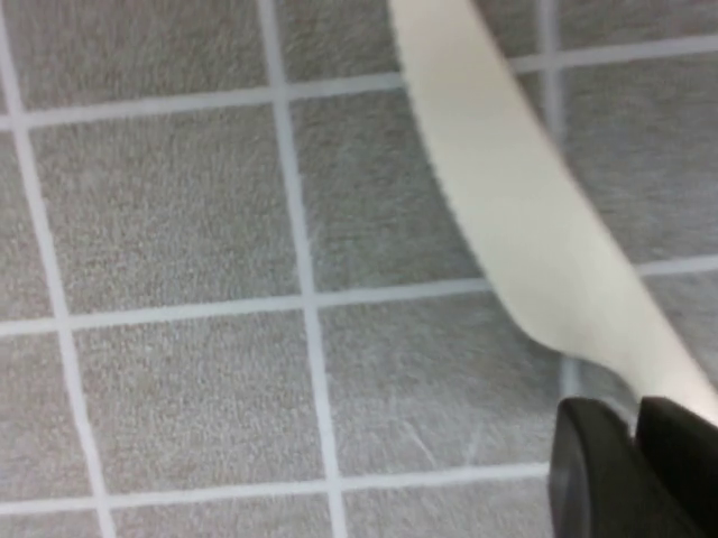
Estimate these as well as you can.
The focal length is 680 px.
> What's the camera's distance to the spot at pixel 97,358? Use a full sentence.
The spot at pixel 97,358 sits 13.6cm from the camera.
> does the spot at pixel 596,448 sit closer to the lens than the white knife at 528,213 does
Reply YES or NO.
YES
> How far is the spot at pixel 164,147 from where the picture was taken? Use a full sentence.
The spot at pixel 164,147 sits 12.6cm from the camera.
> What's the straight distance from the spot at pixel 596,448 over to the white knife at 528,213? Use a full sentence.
The Euclidean distance from the spot at pixel 596,448 to the white knife at 528,213 measures 4.5cm.
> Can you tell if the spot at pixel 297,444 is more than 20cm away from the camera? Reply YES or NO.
NO
